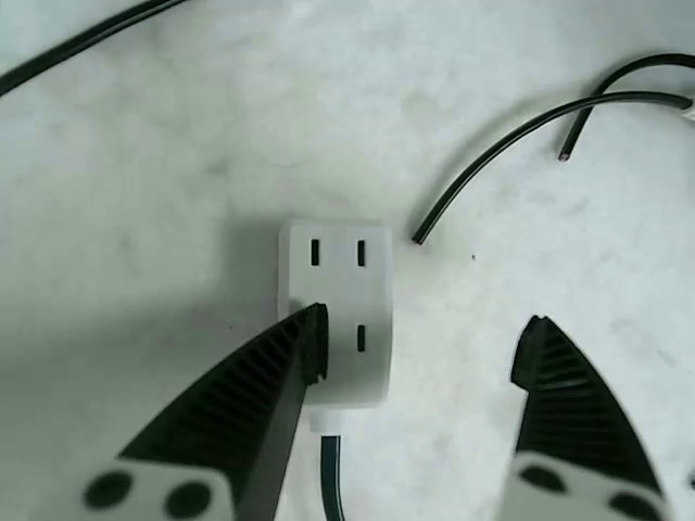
Judging from the image, how far is point x=376, y=99 from point x=673, y=210 in mm? Tell me briefly. Just about 130 mm.
Quick one: depth of point x=565, y=215 in mm? Tell me briefly. That's 180 mm.
Estimate the true distance between point x=414, y=66 and point x=565, y=215. (Unit: mm) Tell me briefly. About 76 mm apart.
Point x=491, y=388 — depth in mm? Tell me briefly. Looks like 161 mm.
which is deeper point x=414, y=66 or point x=673, y=210
Tell me briefly. Point x=673, y=210 is the farther one.
Determine the distance from point x=609, y=316 to point x=491, y=388. (Unit: mm) Tell me briefly. Approximately 56 mm.
Which is farther away in this picture, point x=343, y=322 or point x=376, y=99? Tell me briefly. Point x=376, y=99, I'd say.
